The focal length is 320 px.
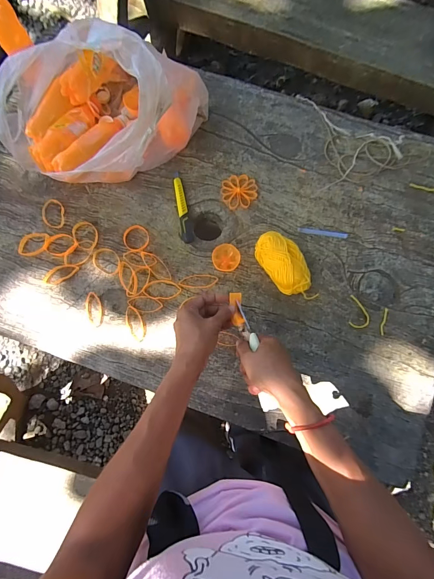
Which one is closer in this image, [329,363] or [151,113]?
[151,113]

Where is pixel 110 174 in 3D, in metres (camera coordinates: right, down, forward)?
(-0.193, -0.206, 0.575)

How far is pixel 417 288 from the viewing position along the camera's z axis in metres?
0.576

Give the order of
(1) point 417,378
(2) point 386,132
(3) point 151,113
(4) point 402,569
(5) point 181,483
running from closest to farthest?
(4) point 402,569, (5) point 181,483, (3) point 151,113, (1) point 417,378, (2) point 386,132

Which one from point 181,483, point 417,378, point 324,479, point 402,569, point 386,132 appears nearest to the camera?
point 402,569

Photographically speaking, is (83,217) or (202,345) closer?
(202,345)

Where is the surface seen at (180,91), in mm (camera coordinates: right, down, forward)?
(-61, -327, 543)

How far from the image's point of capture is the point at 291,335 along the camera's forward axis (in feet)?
1.835

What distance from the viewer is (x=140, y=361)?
1.803 ft

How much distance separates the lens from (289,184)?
24.06 inches

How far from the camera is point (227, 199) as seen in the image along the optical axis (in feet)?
1.959

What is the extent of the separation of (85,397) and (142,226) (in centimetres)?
94.5

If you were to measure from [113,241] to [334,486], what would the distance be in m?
0.499

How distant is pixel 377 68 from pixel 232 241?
0.730m

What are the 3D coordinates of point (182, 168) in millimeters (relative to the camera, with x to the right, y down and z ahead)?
(-67, -227, 612)

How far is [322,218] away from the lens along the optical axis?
599 millimetres

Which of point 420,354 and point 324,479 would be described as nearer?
point 324,479

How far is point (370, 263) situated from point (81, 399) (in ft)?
3.808

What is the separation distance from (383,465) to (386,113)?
133.8 centimetres

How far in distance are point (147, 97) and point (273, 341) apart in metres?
0.387

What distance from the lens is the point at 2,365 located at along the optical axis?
4.139 feet

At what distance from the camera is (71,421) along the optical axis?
1219 mm

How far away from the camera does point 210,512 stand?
0.325m
